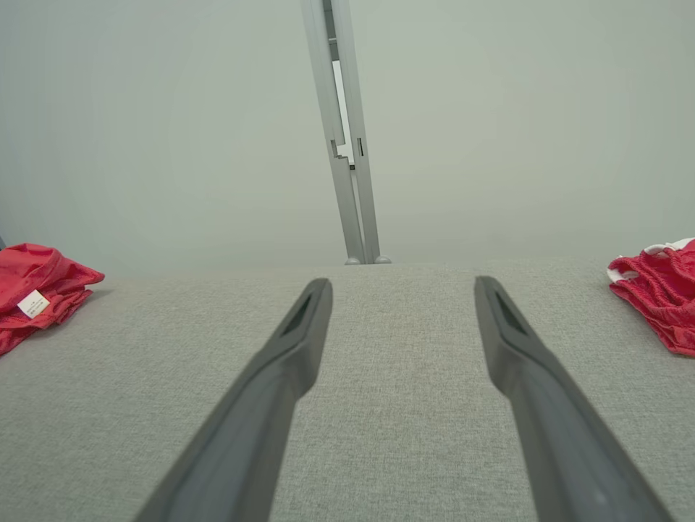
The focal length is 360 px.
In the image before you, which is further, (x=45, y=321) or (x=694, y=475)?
(x=45, y=321)

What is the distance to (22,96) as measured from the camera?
832mm

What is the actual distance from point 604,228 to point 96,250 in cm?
120.2

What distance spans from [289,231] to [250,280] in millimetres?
342

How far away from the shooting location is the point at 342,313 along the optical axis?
381mm

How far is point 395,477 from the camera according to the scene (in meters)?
0.215

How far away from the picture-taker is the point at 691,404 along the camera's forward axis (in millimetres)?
213

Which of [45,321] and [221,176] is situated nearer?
[45,321]

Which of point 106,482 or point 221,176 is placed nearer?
point 106,482

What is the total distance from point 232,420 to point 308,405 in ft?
0.730

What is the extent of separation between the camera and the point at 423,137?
67.8cm

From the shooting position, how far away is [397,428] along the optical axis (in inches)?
9.60

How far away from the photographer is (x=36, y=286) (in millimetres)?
472

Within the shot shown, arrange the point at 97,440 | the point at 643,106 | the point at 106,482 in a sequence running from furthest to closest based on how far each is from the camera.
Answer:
the point at 643,106
the point at 97,440
the point at 106,482

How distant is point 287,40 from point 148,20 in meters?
0.276

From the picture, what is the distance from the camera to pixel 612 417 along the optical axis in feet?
0.715

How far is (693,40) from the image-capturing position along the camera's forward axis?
50.9 centimetres

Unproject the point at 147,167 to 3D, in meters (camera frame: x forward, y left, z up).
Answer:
(0.843, 0.444, 0.208)

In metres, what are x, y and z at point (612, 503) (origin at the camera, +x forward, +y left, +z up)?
(0.046, -0.038, -0.035)

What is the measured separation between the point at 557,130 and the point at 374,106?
1.129 ft

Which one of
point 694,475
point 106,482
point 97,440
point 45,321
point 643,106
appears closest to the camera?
point 694,475

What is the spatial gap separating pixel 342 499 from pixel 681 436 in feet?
0.708

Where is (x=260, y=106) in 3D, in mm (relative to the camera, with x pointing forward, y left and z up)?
(728, 171, 307)
